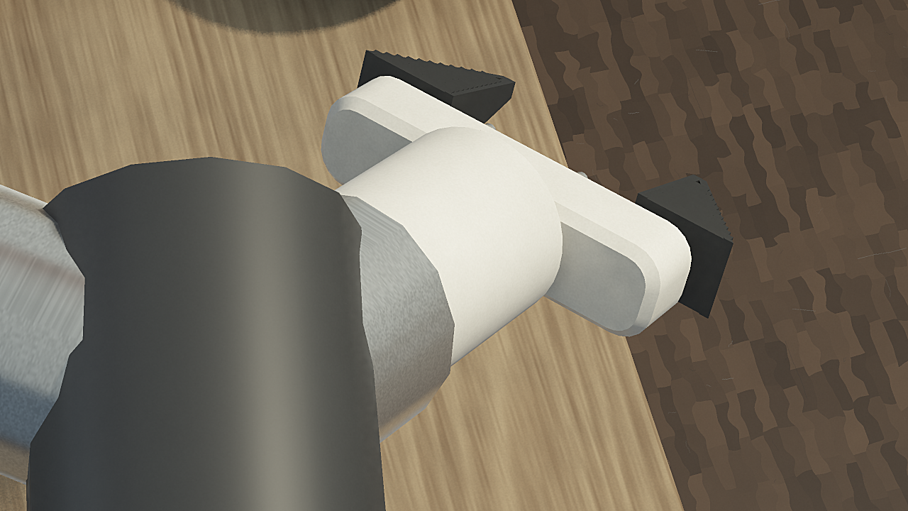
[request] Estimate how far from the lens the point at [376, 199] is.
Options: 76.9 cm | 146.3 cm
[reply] 76.9 cm
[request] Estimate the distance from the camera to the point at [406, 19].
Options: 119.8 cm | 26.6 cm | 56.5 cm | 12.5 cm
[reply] 119.8 cm
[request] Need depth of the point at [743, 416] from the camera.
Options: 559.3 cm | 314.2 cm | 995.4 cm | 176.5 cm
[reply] 176.5 cm
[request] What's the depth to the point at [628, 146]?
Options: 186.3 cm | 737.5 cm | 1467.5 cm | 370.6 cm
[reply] 186.3 cm
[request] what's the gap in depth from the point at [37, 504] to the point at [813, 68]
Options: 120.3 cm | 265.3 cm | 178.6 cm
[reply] 120.3 cm
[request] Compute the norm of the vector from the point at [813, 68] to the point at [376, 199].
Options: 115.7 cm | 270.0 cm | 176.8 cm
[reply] 115.7 cm
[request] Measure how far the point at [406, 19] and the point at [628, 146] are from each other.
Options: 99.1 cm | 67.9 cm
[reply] 67.9 cm
